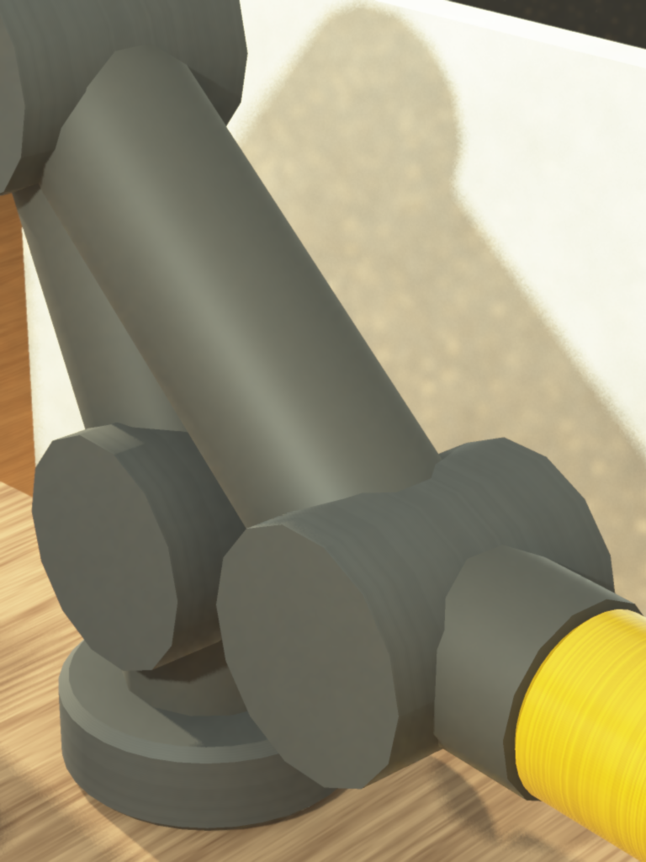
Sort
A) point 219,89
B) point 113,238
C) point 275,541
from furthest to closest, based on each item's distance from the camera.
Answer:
point 219,89, point 113,238, point 275,541

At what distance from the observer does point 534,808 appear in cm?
82.4

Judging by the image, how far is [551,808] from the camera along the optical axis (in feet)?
2.704

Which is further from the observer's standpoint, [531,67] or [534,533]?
[531,67]

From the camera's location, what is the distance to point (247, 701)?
0.729 metres

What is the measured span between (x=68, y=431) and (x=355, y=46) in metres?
0.323

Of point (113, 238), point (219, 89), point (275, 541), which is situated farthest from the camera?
point (219, 89)

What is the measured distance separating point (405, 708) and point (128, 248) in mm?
181

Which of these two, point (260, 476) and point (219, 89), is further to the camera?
point (219, 89)

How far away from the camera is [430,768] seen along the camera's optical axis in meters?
0.846

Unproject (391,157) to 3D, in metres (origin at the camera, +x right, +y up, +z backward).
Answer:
(0.030, 0.118, -0.992)

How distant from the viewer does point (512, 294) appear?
969 millimetres

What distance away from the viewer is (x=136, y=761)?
31.51 inches

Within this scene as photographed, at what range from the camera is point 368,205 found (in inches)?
39.81

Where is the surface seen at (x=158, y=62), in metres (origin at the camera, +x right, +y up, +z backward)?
(-0.055, 0.123, -0.769)

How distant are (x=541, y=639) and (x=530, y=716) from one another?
0.073 feet

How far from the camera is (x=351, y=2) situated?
980 millimetres

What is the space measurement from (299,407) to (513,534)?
3.05 inches

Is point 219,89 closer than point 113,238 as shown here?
No

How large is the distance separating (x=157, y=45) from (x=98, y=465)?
0.143m

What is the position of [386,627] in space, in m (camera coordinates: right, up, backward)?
(0.018, -0.057, -0.665)

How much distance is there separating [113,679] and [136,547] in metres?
0.085

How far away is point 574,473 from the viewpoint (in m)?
0.977
